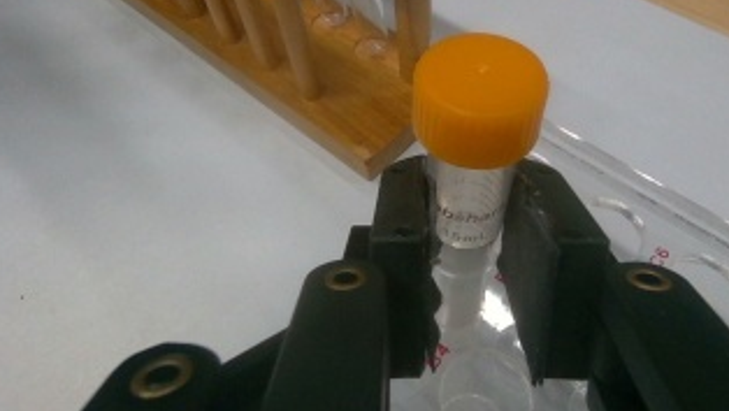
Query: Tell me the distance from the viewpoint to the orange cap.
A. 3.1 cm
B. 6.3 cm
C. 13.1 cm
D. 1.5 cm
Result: B
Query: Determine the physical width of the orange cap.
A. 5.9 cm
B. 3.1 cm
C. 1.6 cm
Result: C
